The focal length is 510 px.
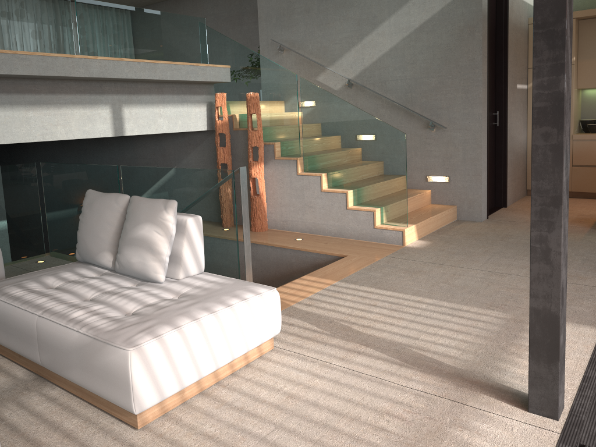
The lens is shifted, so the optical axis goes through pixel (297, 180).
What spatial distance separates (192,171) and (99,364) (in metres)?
1.79

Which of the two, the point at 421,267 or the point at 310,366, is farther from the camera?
the point at 421,267

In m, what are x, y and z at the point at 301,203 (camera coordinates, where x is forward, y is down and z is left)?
(5.84, 0.26, -0.04)

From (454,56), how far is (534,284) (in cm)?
434

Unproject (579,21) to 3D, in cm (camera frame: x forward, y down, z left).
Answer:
(715, -220, -391)

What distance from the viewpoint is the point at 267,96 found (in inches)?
238

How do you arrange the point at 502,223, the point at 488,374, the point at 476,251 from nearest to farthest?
the point at 488,374, the point at 476,251, the point at 502,223

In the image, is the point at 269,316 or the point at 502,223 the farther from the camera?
the point at 502,223

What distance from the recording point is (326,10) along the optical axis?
6955 millimetres

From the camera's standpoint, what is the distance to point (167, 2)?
12.8m

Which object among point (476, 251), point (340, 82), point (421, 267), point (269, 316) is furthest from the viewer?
point (340, 82)

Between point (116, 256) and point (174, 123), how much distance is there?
2956mm

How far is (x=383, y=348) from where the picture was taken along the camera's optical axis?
292cm

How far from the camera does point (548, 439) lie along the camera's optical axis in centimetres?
207

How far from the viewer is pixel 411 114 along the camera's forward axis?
6412 millimetres

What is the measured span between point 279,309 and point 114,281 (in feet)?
3.36

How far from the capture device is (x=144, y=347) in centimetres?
220

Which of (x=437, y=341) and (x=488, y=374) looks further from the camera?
(x=437, y=341)

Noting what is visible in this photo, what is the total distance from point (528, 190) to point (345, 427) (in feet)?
21.1

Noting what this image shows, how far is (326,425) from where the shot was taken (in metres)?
2.23

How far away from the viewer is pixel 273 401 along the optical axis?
7.97 ft

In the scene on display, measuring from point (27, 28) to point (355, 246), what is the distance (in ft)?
11.9

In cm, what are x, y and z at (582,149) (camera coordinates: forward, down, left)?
(712, -43, -395)
